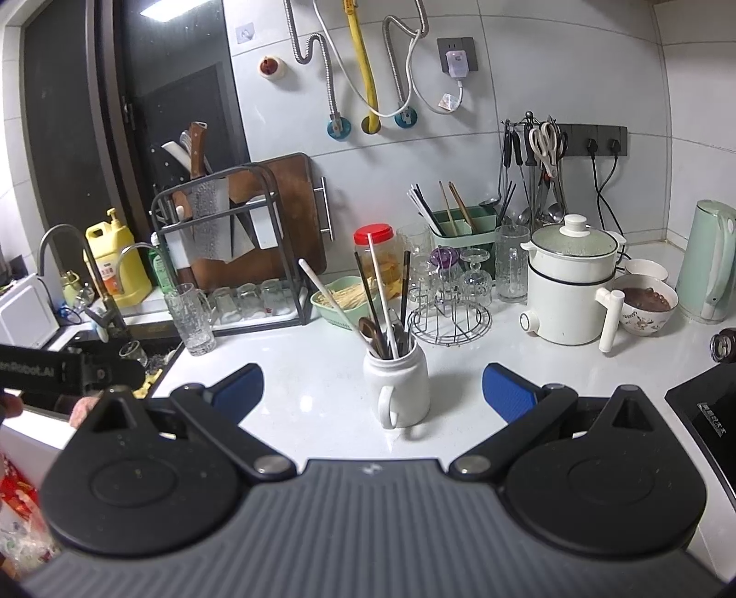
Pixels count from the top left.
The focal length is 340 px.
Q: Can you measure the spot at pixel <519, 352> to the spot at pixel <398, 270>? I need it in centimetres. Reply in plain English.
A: The distance is about 35.5 cm.
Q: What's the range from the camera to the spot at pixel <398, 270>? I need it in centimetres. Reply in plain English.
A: Somewhere near 80.7 cm.
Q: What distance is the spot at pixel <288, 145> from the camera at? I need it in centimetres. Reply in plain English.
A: That's 75.7 cm.
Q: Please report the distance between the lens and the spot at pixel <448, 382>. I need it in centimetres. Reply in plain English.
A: 53.3 cm, roughly.
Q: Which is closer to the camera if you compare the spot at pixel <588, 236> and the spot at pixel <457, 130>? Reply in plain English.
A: The spot at pixel <588, 236> is in front.
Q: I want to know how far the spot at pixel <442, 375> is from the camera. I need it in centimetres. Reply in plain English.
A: The camera is 54.9 cm from the spot at pixel <442, 375>.
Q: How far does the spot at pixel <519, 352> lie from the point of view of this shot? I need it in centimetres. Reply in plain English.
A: The spot at pixel <519, 352> sits about 55.9 cm away.
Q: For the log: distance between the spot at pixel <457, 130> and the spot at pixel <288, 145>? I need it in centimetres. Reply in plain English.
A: Looks like 40.7 cm.
